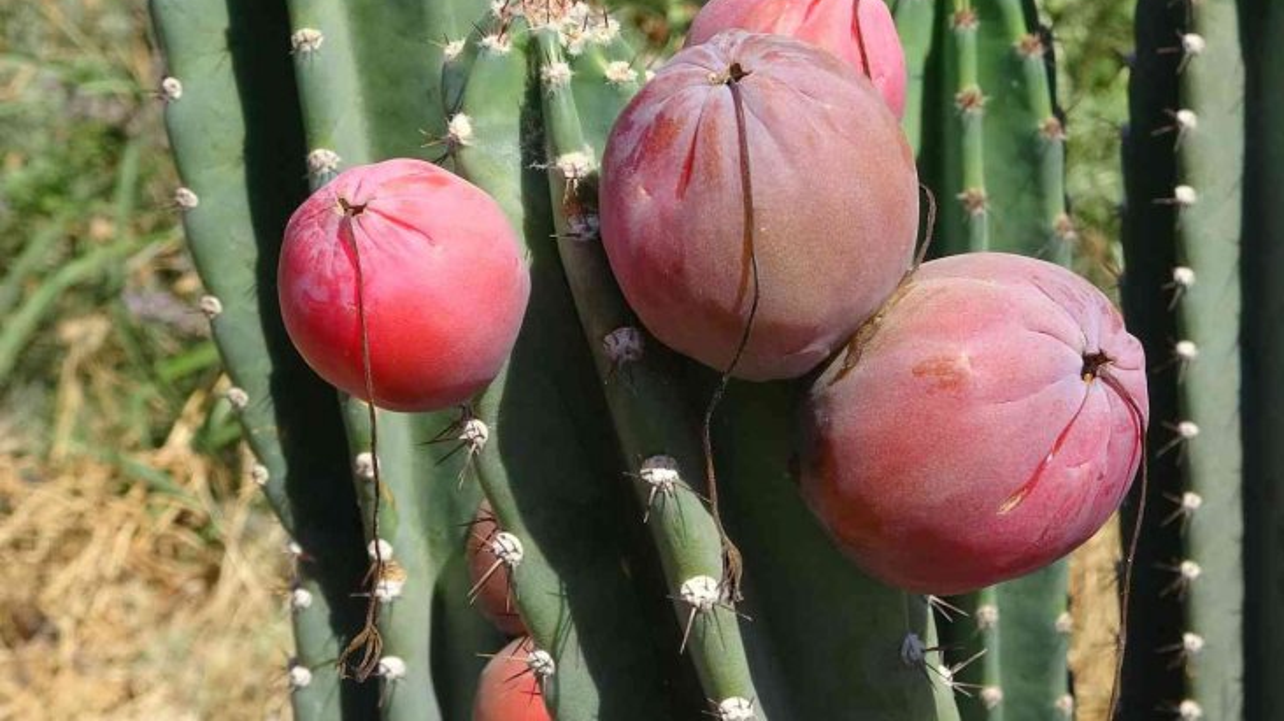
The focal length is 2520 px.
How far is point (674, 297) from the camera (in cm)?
44.2
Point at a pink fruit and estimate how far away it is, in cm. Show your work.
Position in the image: (790, 206)
Opposite edges: (748, 34), (765, 378)
Span in pixels = √((765 - 748)² + (378 - 34)²) = 344 px
Real span ≈ 6.0 cm
Distance from the camera = focal length × real span / span in pixels = 2520 × 6.0 / 344 = 44.0 cm
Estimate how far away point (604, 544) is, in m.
0.507
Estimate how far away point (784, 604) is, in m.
0.494
